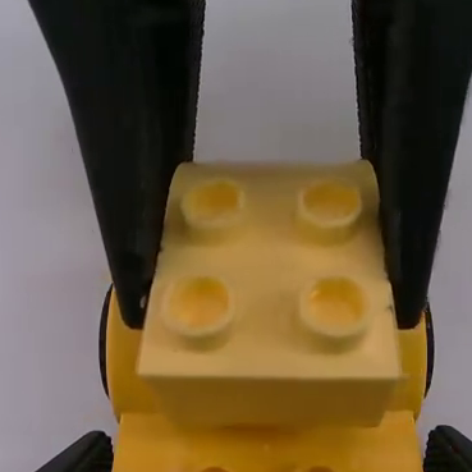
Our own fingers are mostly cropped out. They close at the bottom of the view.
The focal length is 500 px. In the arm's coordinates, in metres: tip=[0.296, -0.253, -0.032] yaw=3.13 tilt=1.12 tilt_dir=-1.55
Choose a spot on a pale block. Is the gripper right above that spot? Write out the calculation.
Pale block: at (264, 297)
Spot straight below the gripper: (270, 457)
Error right in the image ≈ 0.002 m
Error up in the image ≈ 0.010 m
Image right, in the arm's axes = (cos(yaw), sin(yaw)) = (cos(3.13), sin(3.13)) = (-1.000, 0.012)
Image up, in the arm's axes = (-sin(yaw), cos(yaw)) = (-0.012, -1.000)
Move = error right × image right + error up × image up = 0.002 × (-1.000, 0.012) + 0.010 × (-0.012, -1.000) = (-0.002, -0.010) m
New position = tip + move = (0.296, -0.253) + (-0.002, -0.010) = (0.294, -0.263) m
Length of the move = √((-0.002)² + (-0.010)²) = 0.010 m
Lined up (within 0.02 m)? 0.010 < 0.02, so yes
